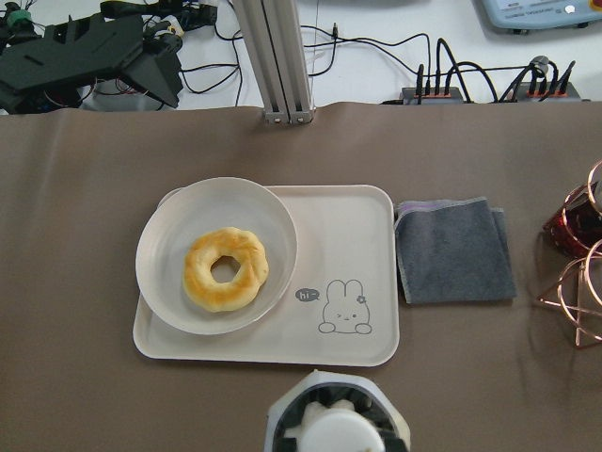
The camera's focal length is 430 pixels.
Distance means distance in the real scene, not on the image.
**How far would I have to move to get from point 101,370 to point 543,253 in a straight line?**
Approximately 53.0 centimetres.

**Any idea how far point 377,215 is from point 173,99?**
Approximately 44.2 centimetres.

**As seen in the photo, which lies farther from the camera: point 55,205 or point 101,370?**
Point 55,205.

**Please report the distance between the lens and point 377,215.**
Approximately 54.1 centimetres.

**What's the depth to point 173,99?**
Approximately 76.4 centimetres.

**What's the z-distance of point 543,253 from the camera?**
Approximately 50.1 centimetres.

